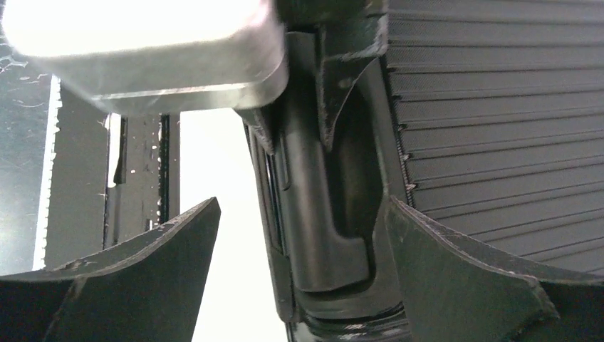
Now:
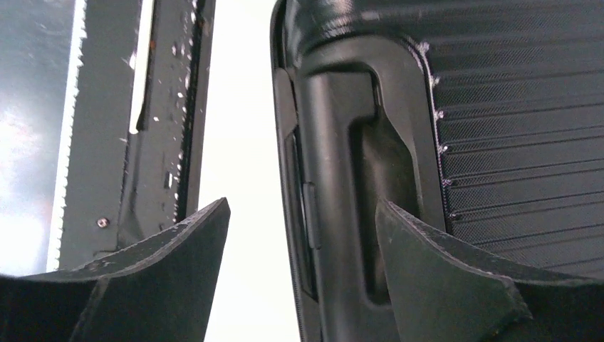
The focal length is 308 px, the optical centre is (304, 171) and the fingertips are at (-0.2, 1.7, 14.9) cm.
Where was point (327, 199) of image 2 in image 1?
[302, 200]
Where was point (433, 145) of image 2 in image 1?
[395, 154]
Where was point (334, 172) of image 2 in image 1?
[308, 176]
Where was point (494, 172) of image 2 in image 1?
[450, 173]
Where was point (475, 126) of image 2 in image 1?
[428, 137]
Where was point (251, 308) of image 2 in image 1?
out of view
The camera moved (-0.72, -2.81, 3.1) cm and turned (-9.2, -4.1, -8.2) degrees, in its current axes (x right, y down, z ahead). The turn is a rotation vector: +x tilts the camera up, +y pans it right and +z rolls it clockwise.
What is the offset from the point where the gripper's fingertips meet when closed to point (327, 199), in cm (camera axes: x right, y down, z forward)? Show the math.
In image 1: (302, 200)
Lens distortion: small
With the camera's turn undone = (302, 200) rotated by (9.2, 4.1, 8.2) degrees = (323, 152)
Shift in y = 152 − 199 = -47 px
Pixels from centre = 152 − 171 = -19 px
Depth = (focal length × move down − pixels from centre × move ahead) ÷ shift = (308 × (-2.81) − (-19) × 3.1) ÷ (-47) = (-865.48 − (-58.9)) ÷ (-47) = -806.58 ÷ (-47) = 17.2 cm
Right of the camera = (x − centre x) × depth ÷ focal length = (327 − 304) × 17.2 ÷ 308 = 1.3 cm
Down from the camera = (y − centre y) × depth ÷ focal length = (199 − 171) × 17.2 ÷ 308 = 1.6 cm
From the fingertips = (right, down, depth) − fingertips = (1.3, 1.6, 17.2) − (-0.2, 1.7, 14.9) = (1.5, -0.1, 2.3) cm
Between the fingers? maybe
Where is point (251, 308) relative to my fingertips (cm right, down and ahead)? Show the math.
In image 1: out of view, so can't triangulate
Estimated depth ≈ 35.6 cm
Right of the camera = (x − centre x) × depth ÷ focal length = (251 − 304) × 35.6 ÷ 308 = -6.1 cm
Down from the camera = (y − centre y) × depth ÷ focal length = (308 − 171) × 35.6 ÷ 308 = 15.8 cm
From the fingertips = (right, down, depth) − fingertips = (-6.1, 15.8, 35.6) − (-0.2, 1.7, 14.9) = (-5.9, 14.1, 20.7) cm
Between the fingers? no
